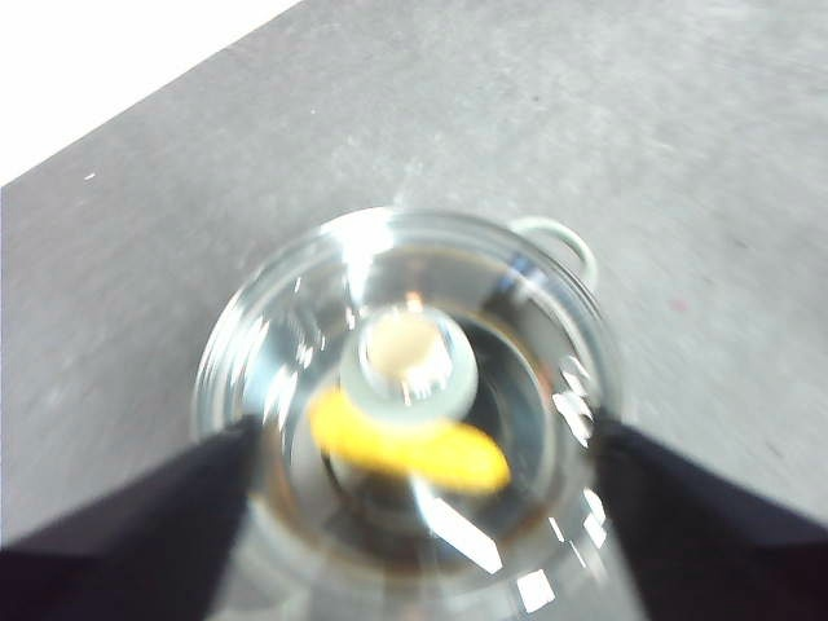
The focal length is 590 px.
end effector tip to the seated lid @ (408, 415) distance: 17.1 cm
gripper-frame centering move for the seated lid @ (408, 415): 0.9 cm to the left, 8.1 cm down
